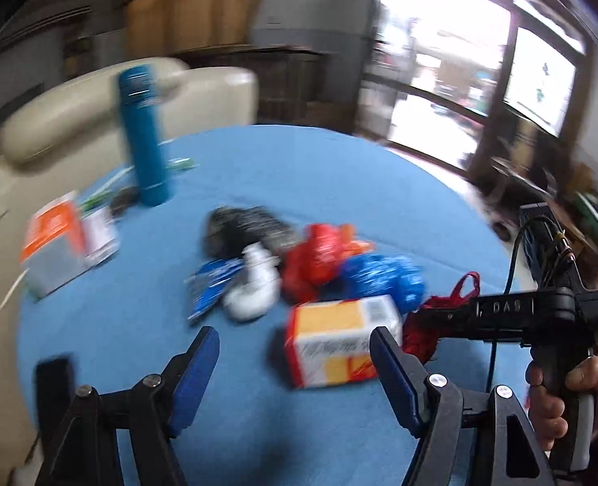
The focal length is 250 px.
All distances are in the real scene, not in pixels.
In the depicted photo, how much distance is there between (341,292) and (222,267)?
0.13 metres

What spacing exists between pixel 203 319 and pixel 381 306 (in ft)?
0.56

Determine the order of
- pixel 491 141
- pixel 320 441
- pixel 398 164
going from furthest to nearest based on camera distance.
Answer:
1. pixel 491 141
2. pixel 398 164
3. pixel 320 441

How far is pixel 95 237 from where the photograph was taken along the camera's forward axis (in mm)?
276

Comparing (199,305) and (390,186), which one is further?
(390,186)

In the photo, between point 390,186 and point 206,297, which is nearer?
point 206,297

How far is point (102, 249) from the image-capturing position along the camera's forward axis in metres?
0.26

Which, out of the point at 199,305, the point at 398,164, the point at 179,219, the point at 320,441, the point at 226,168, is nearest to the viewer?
the point at 320,441

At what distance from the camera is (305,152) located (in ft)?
1.78

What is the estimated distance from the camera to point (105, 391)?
0.505 feet

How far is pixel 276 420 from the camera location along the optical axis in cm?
16.9

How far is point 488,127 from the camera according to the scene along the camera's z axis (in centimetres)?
174.8

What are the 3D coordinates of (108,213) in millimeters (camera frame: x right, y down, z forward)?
(-319, -58, 333)

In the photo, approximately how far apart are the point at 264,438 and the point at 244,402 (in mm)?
36

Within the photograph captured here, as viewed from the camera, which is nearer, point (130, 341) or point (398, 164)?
point (130, 341)

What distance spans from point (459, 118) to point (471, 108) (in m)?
0.20

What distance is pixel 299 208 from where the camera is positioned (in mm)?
382

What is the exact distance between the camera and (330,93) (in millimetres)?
2184

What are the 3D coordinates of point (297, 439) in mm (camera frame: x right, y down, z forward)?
(0, 158, 157)

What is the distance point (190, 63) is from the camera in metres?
1.84

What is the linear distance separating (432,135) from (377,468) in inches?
115.57

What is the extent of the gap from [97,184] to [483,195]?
280.7 cm

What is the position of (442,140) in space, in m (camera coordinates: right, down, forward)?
(1.574, -1.160, 2.290)
